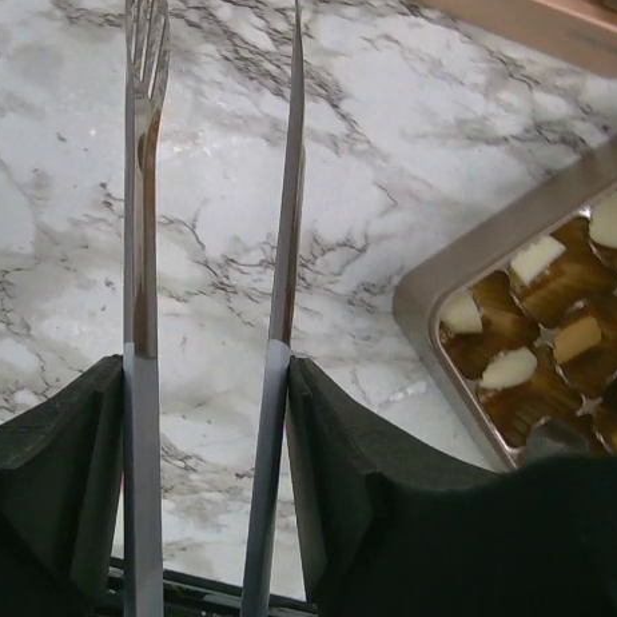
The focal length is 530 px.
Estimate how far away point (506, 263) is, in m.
0.262
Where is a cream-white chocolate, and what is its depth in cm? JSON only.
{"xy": [513, 369], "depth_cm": 26.7}
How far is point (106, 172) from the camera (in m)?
0.284
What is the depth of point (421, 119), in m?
0.277
